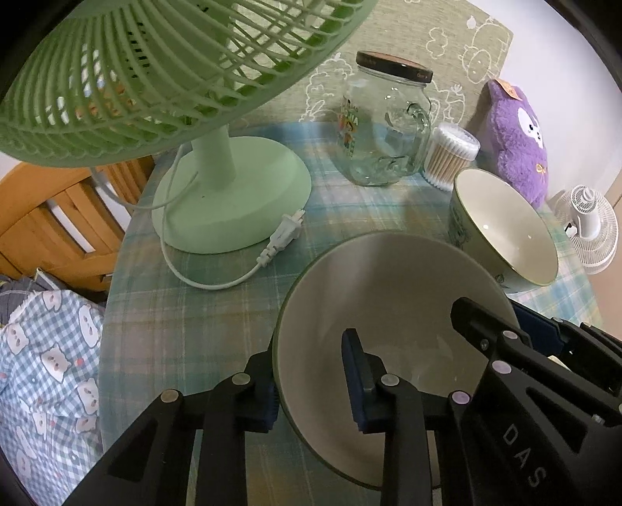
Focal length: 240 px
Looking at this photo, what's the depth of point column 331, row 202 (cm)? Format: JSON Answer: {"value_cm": 22.9}
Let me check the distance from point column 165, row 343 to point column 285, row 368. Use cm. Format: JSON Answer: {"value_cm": 11.9}
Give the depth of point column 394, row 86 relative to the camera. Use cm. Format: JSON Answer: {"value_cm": 14.7}
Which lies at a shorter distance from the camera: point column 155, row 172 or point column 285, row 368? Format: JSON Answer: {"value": "point column 285, row 368"}
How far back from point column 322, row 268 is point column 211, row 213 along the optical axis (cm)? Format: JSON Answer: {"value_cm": 8.0}
